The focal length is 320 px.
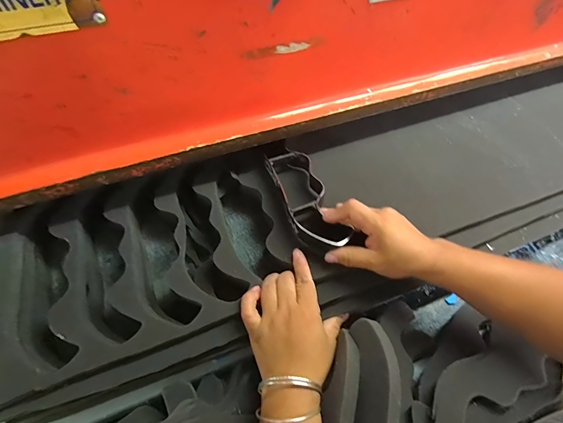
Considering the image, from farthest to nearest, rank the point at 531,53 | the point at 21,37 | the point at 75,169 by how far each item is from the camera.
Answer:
the point at 531,53 → the point at 75,169 → the point at 21,37

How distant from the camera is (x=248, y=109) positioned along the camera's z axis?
0.410 meters

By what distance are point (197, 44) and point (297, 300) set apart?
0.287 m

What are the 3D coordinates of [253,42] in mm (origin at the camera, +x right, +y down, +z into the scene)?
(-29, -181, 352)

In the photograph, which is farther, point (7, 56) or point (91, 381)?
point (91, 381)

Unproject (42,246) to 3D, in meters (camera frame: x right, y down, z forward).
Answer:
(-0.304, 0.045, 0.448)

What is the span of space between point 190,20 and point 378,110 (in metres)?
0.271

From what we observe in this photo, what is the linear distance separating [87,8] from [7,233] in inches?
11.72

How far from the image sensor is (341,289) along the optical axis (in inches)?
15.38

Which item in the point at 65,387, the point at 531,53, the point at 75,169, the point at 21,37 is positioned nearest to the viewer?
the point at 21,37

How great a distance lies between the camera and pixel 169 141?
399 mm

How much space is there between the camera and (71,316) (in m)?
0.359

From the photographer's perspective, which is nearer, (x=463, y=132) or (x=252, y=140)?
(x=252, y=140)

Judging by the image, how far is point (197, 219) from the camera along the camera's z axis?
488 millimetres

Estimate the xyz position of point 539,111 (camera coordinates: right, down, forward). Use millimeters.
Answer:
(461, -178, 533)

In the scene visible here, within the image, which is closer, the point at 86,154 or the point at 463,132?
the point at 86,154

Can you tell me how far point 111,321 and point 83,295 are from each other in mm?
48

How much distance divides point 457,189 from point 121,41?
47.9 centimetres

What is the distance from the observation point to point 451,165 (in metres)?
0.504

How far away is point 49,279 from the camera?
44.7cm

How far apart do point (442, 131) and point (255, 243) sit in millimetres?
361

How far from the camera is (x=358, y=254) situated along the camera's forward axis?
1.208 ft

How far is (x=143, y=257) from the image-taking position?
0.432 meters
